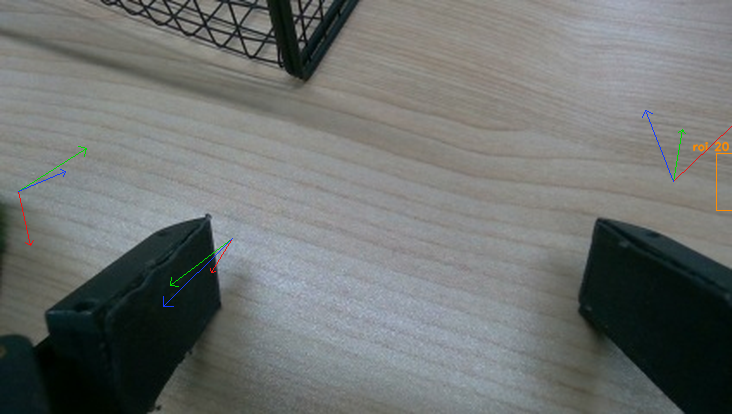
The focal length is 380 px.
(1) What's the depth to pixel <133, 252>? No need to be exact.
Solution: Pixel <133, 252> sits 0.07 meters from the camera.
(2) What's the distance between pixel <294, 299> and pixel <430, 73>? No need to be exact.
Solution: A string stretched from pixel <294, 299> to pixel <430, 73> would measure 0.09 meters.
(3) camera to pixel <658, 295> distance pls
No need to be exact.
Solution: Along the camera's viewing axis, pixel <658, 295> is 0.06 meters out.
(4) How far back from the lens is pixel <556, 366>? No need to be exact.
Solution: Looking through the camera, pixel <556, 366> is about 0.09 meters away.
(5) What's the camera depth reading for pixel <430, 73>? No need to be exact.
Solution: In this image, the depth of pixel <430, 73> is roughly 0.13 meters.
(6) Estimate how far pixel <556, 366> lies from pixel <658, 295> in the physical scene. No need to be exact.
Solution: Going straight from pixel <658, 295> to pixel <556, 366> covers 0.03 meters.
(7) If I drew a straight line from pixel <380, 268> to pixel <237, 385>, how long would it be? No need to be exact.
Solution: Between pixel <380, 268> and pixel <237, 385>, the distance is 0.04 meters.
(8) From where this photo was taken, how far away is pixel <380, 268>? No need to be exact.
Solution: The scene depth at pixel <380, 268> is 0.10 meters.
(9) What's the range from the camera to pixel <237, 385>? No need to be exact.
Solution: Pixel <237, 385> lies at roughly 0.09 meters from the camera.
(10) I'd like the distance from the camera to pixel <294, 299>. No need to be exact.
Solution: The distance from the camera to pixel <294, 299> is 0.10 meters.
